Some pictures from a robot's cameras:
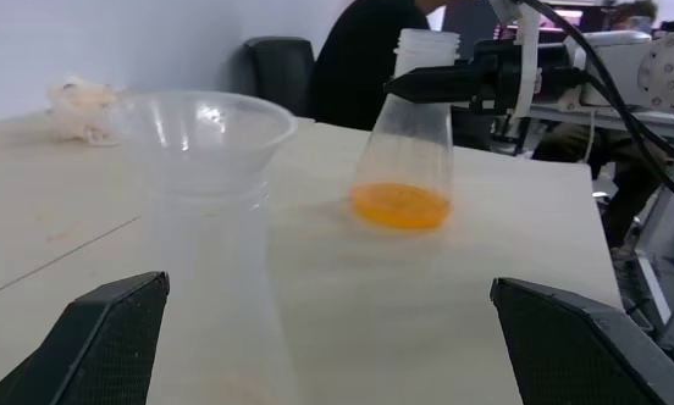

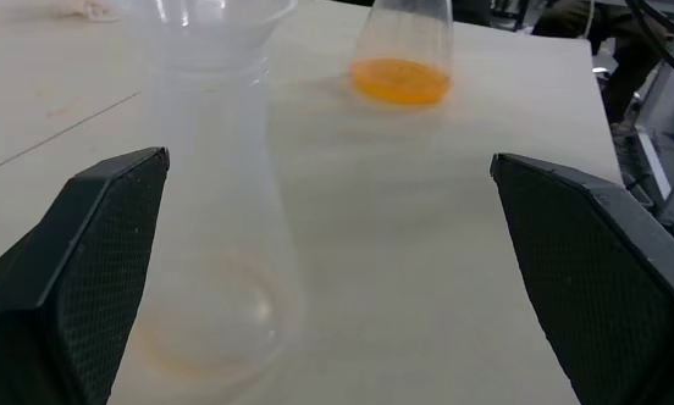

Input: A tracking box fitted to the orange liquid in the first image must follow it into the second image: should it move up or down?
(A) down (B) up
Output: B
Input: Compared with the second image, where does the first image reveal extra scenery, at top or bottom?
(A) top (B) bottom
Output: A
